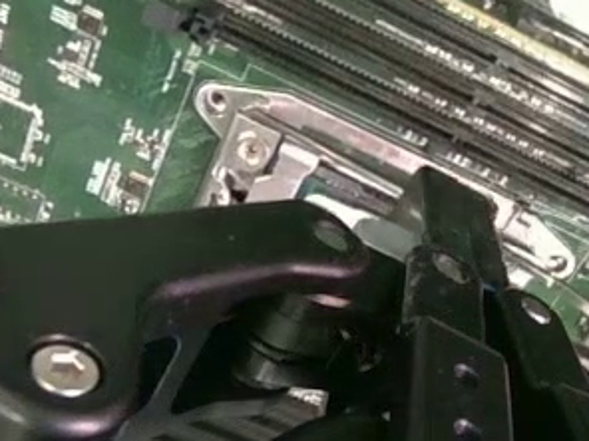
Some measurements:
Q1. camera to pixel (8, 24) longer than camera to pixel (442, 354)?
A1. yep

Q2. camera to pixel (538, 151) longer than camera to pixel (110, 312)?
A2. yep

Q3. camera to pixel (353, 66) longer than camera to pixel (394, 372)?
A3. yep

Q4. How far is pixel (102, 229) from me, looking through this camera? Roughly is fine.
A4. 95 mm

